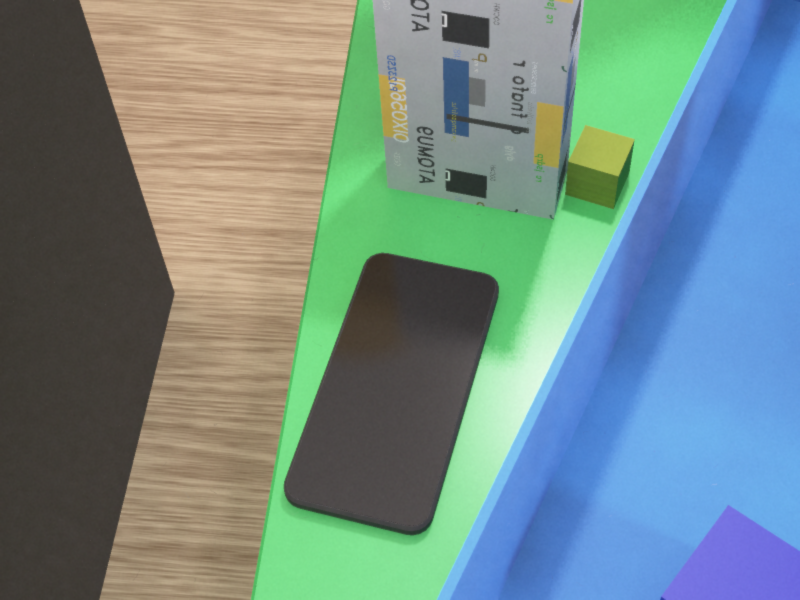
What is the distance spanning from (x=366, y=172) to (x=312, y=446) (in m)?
0.187

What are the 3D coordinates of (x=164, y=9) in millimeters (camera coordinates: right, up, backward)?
(-374, 461, -2073)

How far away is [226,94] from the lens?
1.962 metres

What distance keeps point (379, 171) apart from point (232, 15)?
136.7 centimetres

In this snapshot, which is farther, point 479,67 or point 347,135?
point 347,135

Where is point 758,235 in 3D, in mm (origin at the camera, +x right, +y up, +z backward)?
(199, 36, -726)

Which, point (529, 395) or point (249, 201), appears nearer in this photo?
point (529, 395)

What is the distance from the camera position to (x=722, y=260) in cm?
71.7

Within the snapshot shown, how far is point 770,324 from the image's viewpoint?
0.692 metres

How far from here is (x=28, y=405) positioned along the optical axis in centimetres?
125.9

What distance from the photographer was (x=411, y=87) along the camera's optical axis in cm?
68.4

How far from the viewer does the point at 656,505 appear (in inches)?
25.05

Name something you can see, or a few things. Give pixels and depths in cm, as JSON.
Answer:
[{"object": "block", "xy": [599, 166], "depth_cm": 72.5}]

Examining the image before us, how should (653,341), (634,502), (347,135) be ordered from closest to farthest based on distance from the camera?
1. (634,502)
2. (653,341)
3. (347,135)

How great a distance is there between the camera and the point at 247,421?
1642 mm

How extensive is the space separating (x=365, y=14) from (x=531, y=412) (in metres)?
0.392

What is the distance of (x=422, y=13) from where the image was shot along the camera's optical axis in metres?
0.638

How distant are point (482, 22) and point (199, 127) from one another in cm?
134.3
